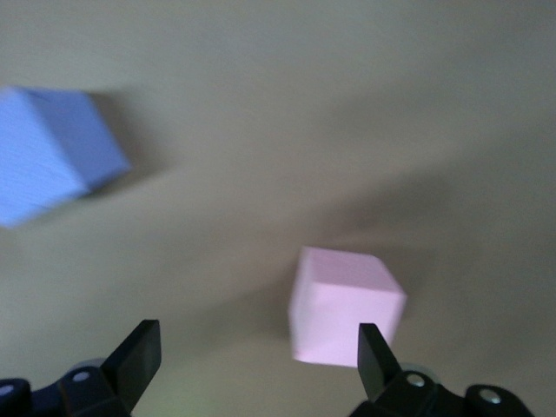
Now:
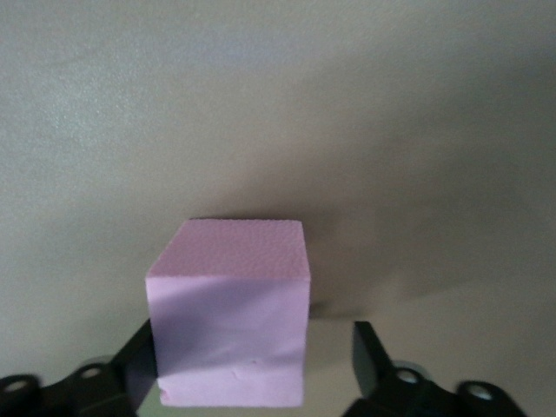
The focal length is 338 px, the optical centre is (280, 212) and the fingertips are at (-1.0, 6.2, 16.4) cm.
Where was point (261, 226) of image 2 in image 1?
[357, 257]
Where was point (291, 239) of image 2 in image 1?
[379, 268]
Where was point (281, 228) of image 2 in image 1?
[370, 261]
